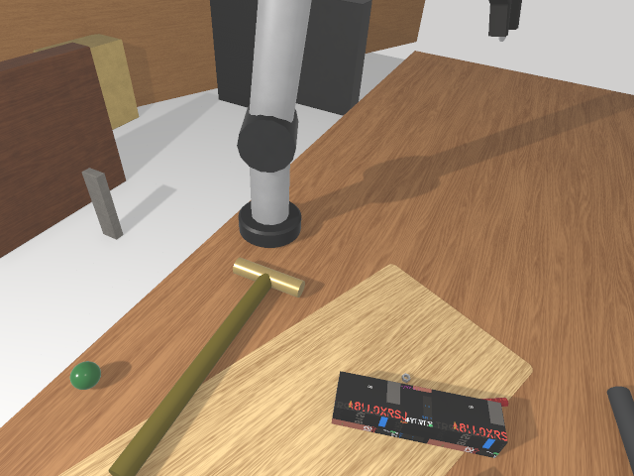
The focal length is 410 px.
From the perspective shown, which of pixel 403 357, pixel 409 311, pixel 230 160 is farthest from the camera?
pixel 230 160

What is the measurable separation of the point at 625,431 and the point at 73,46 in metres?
2.35

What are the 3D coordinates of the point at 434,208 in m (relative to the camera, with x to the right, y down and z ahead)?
(0.233, -0.058, 0.821)

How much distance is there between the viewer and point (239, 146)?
0.58m

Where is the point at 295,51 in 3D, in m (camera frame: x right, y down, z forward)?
(-0.027, -0.235, 0.520)

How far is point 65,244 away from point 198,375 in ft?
6.04

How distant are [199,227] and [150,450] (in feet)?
5.88

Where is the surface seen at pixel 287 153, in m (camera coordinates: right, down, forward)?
(-0.042, -0.121, 0.590)

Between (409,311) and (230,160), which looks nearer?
(409,311)

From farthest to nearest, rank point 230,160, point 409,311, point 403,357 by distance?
point 230,160 → point 409,311 → point 403,357

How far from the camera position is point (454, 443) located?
1.495 ft

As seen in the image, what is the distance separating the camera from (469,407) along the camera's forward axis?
461 millimetres

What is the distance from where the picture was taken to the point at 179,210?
2.24m

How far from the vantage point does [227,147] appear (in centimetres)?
280.0

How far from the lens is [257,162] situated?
600mm

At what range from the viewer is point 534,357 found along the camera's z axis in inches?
22.35

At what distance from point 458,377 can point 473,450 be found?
95 mm

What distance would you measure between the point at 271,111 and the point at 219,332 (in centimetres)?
30.3

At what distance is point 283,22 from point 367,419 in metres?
0.47

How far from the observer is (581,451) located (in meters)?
0.47

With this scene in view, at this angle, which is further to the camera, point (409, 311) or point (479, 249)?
point (479, 249)

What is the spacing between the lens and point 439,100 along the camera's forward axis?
1255 millimetres
